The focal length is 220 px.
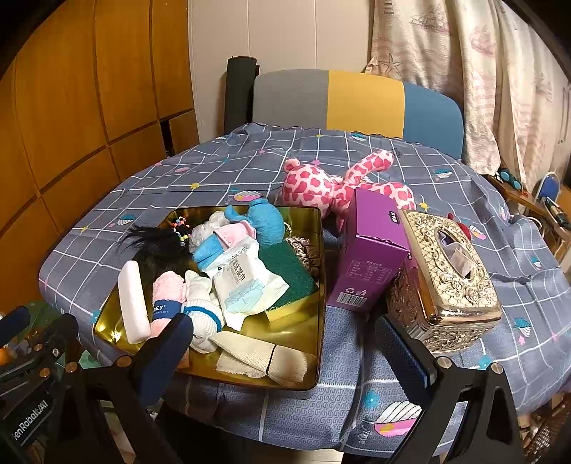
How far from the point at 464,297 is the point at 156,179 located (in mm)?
819

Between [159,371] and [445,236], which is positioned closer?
[159,371]

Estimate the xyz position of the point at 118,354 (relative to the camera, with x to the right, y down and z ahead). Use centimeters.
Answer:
(-23.5, 14.9, 21.9)

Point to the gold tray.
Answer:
[319,257]

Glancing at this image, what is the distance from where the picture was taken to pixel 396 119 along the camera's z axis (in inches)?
31.89

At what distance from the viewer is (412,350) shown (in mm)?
70

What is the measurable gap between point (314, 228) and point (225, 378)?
0.885 ft

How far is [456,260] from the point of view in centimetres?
17.9

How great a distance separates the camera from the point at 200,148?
80.1 cm

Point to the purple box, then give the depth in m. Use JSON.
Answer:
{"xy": [371, 250], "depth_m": 0.196}

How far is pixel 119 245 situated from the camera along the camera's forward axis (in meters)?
0.383

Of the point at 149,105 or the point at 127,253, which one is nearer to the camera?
the point at 127,253

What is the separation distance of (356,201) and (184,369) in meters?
0.277

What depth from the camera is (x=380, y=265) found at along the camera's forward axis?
0.670ft

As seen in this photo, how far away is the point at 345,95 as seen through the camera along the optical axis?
817 millimetres

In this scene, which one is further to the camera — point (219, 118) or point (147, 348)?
point (219, 118)

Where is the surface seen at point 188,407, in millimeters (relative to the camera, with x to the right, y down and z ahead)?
(-112, 187, 193)

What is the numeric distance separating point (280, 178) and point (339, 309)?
39.0cm

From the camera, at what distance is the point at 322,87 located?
32.55 inches
